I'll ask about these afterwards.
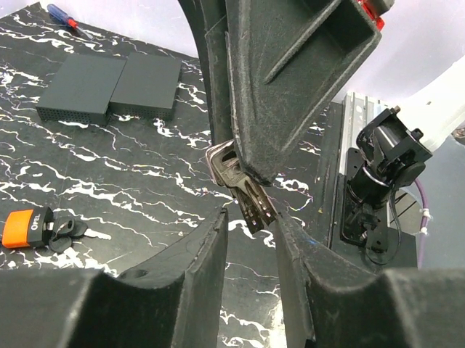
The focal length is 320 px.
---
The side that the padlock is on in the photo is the left.
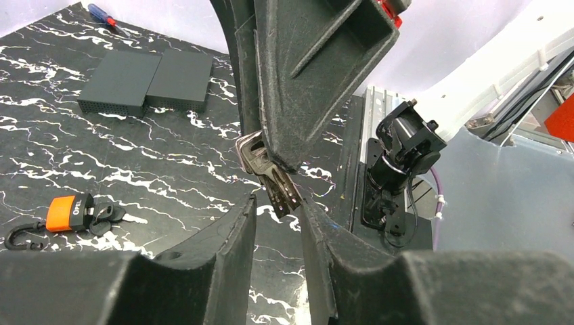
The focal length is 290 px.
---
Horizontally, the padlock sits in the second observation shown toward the left.
